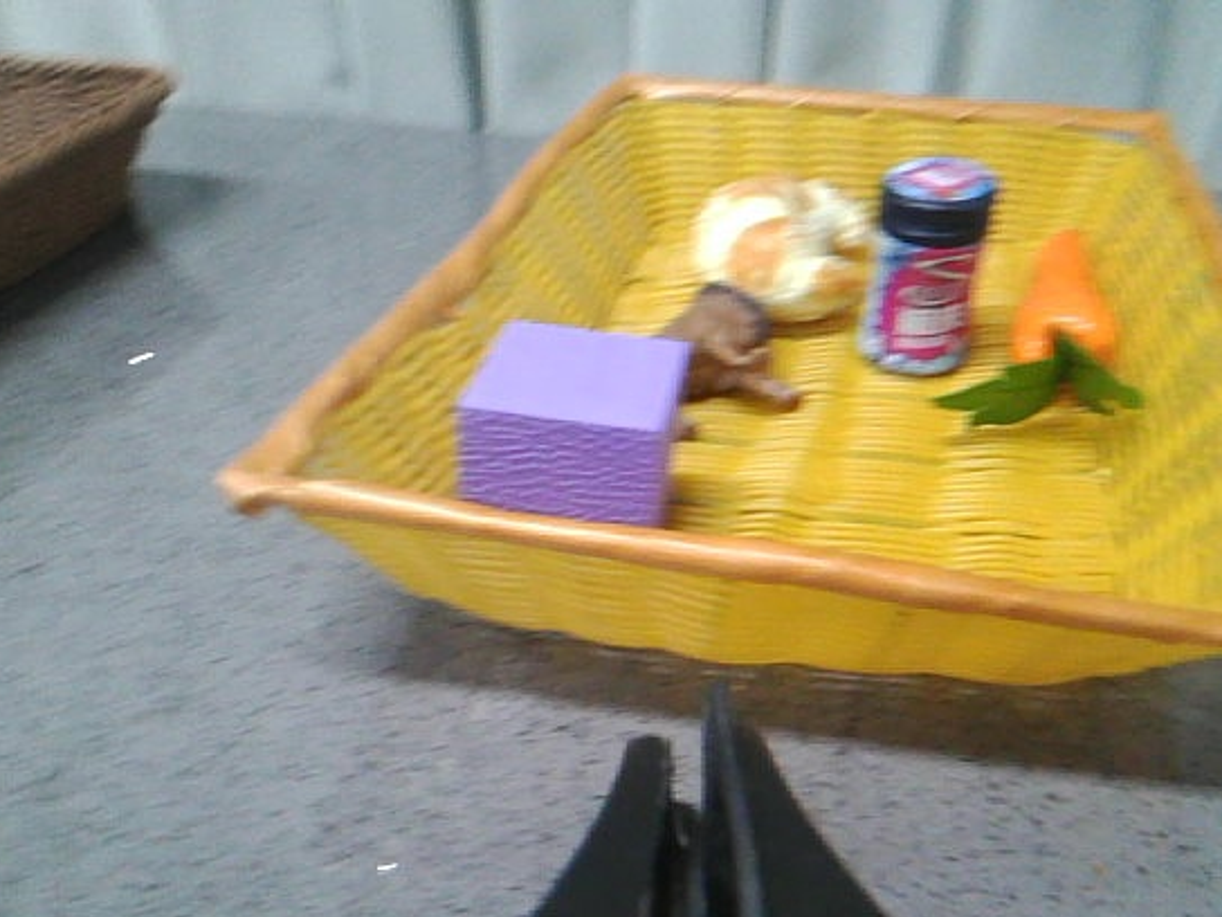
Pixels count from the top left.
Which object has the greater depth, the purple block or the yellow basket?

Farther: the yellow basket

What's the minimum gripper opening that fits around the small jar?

About 3.9 centimetres across.

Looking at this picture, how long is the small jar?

8.6 centimetres, roughly.

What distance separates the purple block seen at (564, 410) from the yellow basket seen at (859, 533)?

Best guess: 12.1 centimetres.

